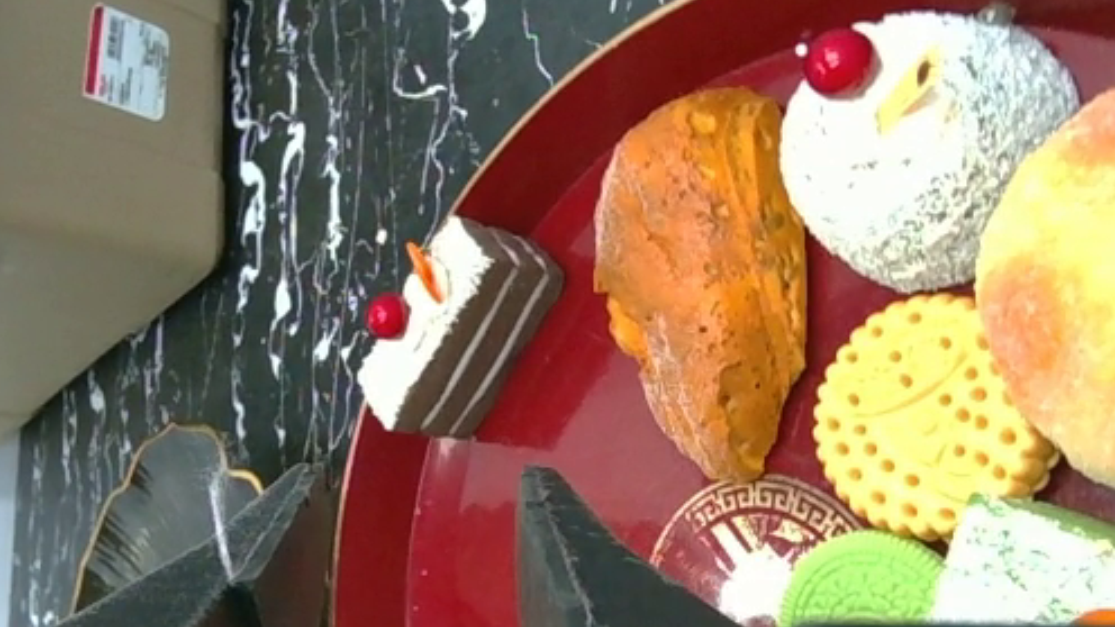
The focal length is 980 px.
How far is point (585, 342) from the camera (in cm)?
28.4
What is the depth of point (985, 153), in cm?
17.8
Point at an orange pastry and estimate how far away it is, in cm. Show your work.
Pixel: (695, 219)
Endpoints: (701, 93), (701, 470)
Size in pixels = 470 - 93 = 377 px
True size ≈ 9.2 cm
Distance from the camera = focal length * true size / size in pixels = 980 * 9.2 / 377 = 23.9 cm
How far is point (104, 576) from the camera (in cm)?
48.5
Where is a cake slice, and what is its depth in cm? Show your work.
Pixel: (457, 329)
Endpoints: (388, 428), (507, 232)
Size in pixels = sqrt((507 - 388)^2 + (428 - 232)^2) = 229 px
True size ≈ 6.9 cm
Distance from the camera = focal length * true size / size in pixels = 980 * 6.9 / 229 = 29.5 cm
